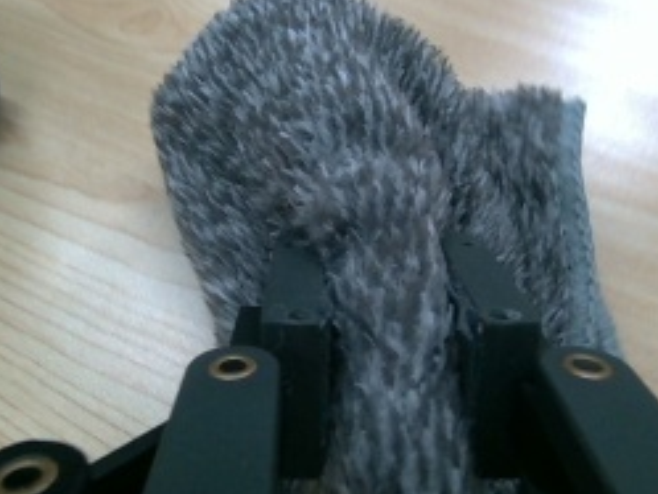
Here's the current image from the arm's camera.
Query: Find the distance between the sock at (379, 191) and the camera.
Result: About 9.5 cm.
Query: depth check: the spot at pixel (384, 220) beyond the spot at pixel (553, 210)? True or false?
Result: false
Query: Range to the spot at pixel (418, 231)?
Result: Depth: 9.2 cm.
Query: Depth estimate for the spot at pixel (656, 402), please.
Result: About 6.4 cm from the camera.
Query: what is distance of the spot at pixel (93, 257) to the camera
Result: Approximately 14.7 cm.
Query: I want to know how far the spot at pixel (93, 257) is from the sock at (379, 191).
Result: I'd say 8.7 cm.
